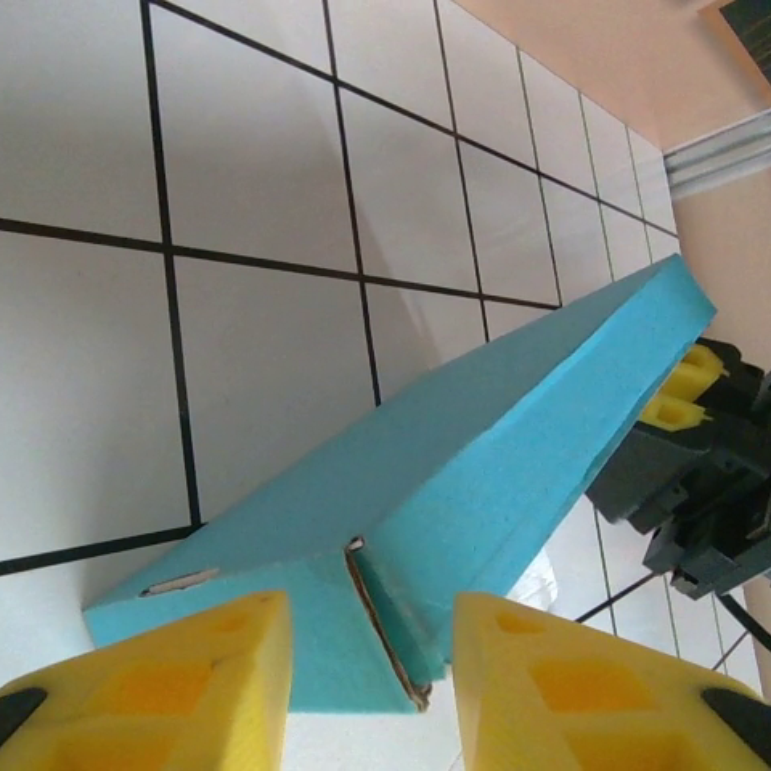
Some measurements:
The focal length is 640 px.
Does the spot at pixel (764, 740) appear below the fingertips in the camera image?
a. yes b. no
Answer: a
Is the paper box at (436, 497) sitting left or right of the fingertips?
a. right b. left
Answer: a
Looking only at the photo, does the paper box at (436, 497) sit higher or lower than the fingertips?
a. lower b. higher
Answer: b
